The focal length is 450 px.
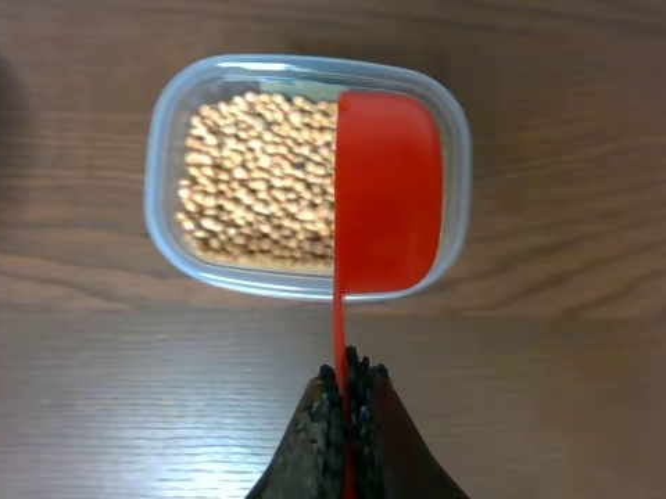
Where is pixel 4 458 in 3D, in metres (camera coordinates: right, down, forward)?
(-0.210, 0.133, 0.287)

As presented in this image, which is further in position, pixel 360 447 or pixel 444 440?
pixel 444 440

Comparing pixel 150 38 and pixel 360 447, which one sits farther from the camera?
pixel 150 38

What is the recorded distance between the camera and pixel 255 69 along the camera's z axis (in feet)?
0.74

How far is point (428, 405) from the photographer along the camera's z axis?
29.3 centimetres

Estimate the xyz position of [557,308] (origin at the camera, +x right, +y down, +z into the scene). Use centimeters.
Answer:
(14.9, 3.9, 29.7)

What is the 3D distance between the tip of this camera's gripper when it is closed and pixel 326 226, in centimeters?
16.1

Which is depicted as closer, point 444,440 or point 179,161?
point 179,161

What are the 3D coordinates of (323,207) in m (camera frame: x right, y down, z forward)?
(-0.005, -0.023, 0.249)

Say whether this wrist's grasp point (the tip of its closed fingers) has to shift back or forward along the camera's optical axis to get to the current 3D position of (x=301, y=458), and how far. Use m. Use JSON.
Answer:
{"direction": "back", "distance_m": 0.027}

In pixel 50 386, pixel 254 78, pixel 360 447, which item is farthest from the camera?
pixel 50 386

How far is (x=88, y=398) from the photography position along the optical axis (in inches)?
11.37

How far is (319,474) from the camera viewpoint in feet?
0.21

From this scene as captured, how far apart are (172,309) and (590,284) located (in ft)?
0.90

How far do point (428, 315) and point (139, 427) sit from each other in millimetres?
200

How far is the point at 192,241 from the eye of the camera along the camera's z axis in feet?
0.76

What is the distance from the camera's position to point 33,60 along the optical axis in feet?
0.96

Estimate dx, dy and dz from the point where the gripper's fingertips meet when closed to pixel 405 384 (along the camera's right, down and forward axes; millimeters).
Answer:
(47, 54, 198)

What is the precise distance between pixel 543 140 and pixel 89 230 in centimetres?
30.5

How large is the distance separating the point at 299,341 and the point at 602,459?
0.707 feet

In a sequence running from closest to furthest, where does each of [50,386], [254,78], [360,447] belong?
[360,447] → [254,78] → [50,386]

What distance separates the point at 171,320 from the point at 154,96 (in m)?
0.15

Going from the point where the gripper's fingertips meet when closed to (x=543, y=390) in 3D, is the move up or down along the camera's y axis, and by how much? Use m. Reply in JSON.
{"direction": "down", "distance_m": 0.059}

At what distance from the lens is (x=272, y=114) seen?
24.3cm

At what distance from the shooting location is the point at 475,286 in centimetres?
29.6

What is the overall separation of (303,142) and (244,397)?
16.5 cm

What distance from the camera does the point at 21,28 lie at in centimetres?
29.3
